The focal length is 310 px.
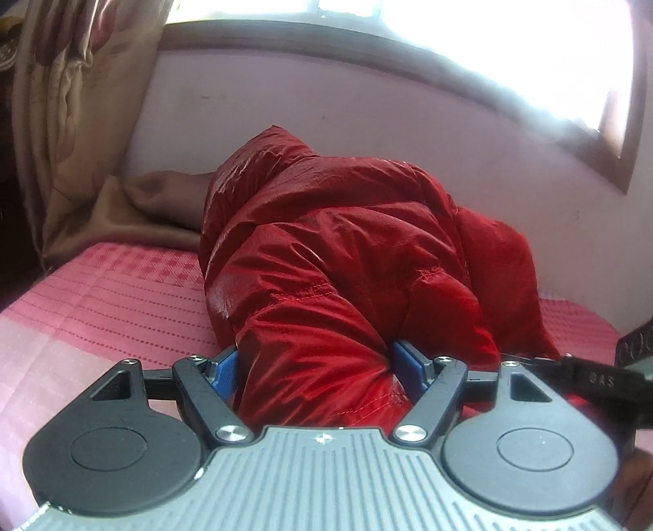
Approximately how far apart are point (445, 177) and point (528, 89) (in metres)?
0.27

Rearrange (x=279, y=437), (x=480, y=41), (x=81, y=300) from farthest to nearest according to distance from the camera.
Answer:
1. (x=480, y=41)
2. (x=81, y=300)
3. (x=279, y=437)

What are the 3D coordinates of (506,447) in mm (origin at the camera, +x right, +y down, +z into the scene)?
(39, 36, 51)

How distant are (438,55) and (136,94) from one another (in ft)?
2.02

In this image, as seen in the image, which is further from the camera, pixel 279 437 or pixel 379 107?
pixel 379 107

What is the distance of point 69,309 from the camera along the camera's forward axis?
0.880 feet

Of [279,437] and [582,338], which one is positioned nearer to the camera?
[279,437]

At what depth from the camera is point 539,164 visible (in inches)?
18.41

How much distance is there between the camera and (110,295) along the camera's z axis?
1.021 ft

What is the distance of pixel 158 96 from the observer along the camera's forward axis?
50.9 centimetres

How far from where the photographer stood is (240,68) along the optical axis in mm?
475

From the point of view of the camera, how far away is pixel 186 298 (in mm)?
349

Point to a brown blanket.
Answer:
(155, 204)

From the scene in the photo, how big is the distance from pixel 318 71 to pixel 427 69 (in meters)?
0.20

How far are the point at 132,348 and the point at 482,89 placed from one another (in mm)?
658

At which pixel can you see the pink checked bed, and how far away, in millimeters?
[122,294], 321 millimeters

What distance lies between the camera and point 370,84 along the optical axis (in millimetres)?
464

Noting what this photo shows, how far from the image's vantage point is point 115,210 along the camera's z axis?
445 mm

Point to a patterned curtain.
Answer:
[73,101]

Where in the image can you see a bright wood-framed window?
(448, 52)

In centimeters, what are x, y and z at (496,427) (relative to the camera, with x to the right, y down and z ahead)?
(4.0, 3.5, 5.8)
